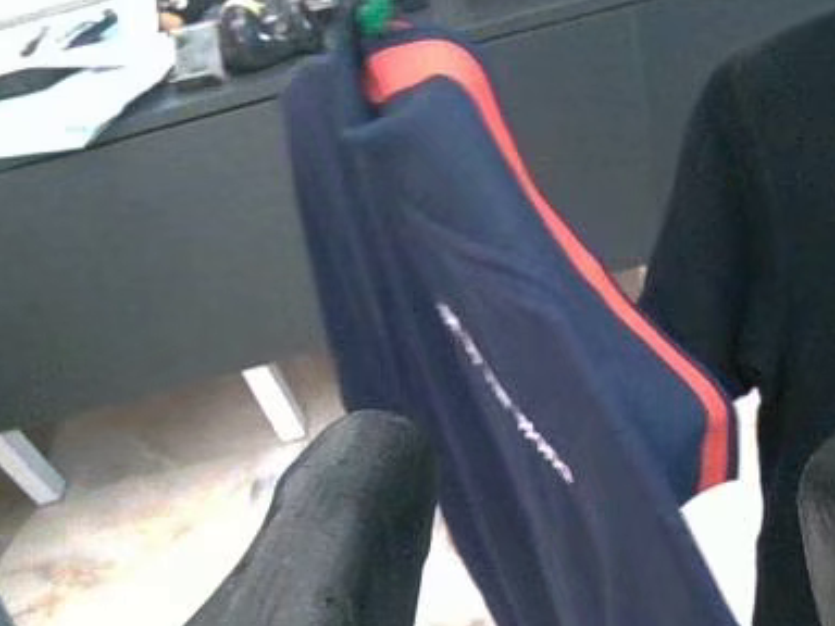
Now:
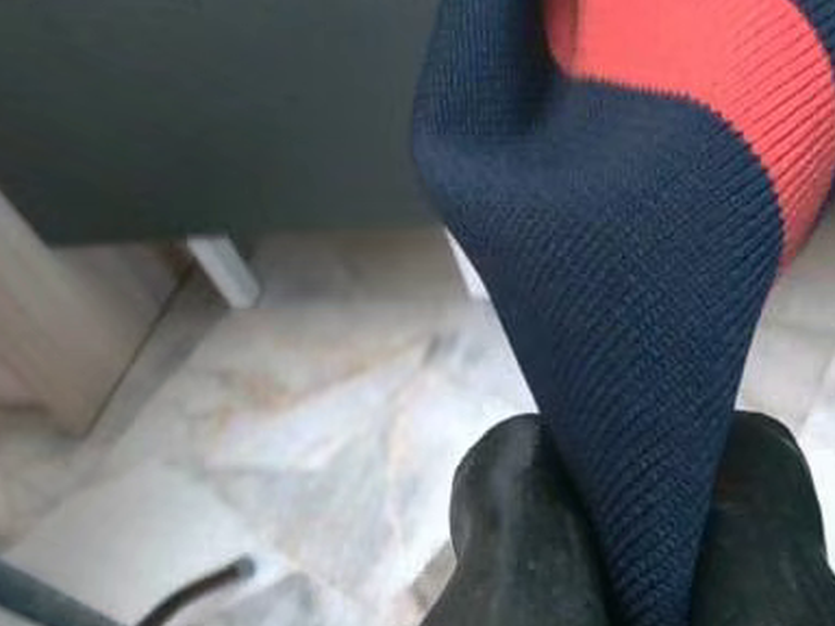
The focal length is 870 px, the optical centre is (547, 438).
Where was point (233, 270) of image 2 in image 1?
[34, 464]
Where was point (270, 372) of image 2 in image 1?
[92, 554]
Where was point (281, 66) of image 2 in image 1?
[73, 252]
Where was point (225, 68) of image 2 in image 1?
[17, 263]
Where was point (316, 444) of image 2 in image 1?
[155, 604]
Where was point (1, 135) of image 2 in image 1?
out of view
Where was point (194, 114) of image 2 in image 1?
out of view
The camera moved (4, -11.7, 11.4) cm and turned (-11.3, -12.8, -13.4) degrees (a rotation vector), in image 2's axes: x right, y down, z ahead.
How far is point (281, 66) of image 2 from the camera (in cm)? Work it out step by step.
In image 1: (73, 252)
Lens distortion: small
Corrected for the turn = (73, 252) rotated by (11.3, 12.8, 13.4) degrees = (349, 4)
Shift in x = 349 - 281 = 68 px
Pixels from centre = 349 - 547 = -198 px
Depth = (focal length · move right - pixels from centre · move ahead) / shift = (870 · 4 - (-198) · 11.4) / 68 = (3480 - (-2257.2)) / 68 = 5737.2 / 68 = 84.4 cm
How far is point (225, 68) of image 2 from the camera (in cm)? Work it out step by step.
In image 1: (17, 263)
Lens distortion: small
Corrected for the turn = (17, 263) rotated by (11.3, 12.8, 13.4) degrees = (298, 7)
Shift in x = 298 - 225 = 73 px
Pixels from centre = 298 - 547 = -249 px
Depth = (focal length · move right - pixels from centre · move ahead) / shift = (870 · 4 - (-249) · 11.4) / 73 = (3480 - (-2838.6)) / 73 = 6318.6 / 73 = 86.6 cm
